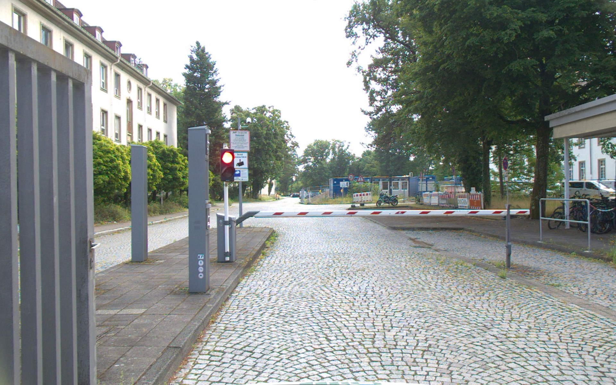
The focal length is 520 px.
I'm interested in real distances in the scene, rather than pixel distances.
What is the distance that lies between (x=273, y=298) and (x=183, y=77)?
5619 cm

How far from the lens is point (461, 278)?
891cm

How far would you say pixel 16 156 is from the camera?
238 cm

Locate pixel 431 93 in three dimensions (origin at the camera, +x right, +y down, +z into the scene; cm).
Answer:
(516, -401, 2267)

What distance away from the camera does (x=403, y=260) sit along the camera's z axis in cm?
1138

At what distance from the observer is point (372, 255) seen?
1225 cm

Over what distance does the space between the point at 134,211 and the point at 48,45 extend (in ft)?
25.6

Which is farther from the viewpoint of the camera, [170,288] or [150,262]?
[150,262]

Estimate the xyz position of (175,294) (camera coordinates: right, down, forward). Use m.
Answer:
(-1.84, 1.34, 6.96)

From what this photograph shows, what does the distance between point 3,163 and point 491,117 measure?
22.9 m

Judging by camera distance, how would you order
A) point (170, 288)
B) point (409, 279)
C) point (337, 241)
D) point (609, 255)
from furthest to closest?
point (337, 241) → point (609, 255) → point (409, 279) → point (170, 288)

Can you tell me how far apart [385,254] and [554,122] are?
30.6 ft

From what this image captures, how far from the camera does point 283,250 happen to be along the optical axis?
13461 millimetres

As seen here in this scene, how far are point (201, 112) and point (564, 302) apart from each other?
184 feet

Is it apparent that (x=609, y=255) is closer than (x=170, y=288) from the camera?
No

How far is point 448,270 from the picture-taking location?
9847 mm

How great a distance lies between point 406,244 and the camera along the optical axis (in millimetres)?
15620

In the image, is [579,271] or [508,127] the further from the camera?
[508,127]

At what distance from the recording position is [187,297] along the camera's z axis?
22.4ft

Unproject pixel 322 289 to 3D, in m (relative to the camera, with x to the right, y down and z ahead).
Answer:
(0.15, 1.45, 7.90)

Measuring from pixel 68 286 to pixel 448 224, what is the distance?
20.3 meters

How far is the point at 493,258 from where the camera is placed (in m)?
11.8

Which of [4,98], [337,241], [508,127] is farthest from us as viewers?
[508,127]
